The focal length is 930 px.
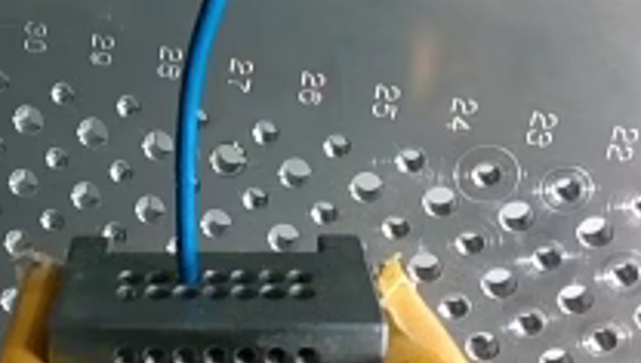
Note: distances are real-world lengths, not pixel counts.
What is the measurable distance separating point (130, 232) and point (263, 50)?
0.224 ft

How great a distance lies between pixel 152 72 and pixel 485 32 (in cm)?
8.9

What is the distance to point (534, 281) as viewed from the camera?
26.4 cm

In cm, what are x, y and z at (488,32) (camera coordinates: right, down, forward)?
(4.2, -3.8, 24.4)

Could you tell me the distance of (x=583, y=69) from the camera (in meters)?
0.245

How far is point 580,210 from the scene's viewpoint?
25.7 cm

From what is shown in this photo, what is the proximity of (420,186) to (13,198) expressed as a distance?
4.73 inches

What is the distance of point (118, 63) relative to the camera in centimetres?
25.5

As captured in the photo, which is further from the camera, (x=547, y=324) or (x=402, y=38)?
(x=547, y=324)

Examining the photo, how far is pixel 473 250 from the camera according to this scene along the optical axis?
264 mm

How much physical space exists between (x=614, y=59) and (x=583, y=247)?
51 mm

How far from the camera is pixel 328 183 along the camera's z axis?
261mm

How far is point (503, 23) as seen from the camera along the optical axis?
0.243 metres

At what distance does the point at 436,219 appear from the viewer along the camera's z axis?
0.261 meters

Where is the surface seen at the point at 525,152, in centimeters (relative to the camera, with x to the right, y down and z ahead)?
(5.3, -0.8, 25.3)

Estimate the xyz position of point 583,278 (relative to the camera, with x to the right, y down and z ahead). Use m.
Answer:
(0.070, 0.026, 0.263)

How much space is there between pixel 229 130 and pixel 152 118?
2.2 cm

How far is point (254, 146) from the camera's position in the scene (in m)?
0.259
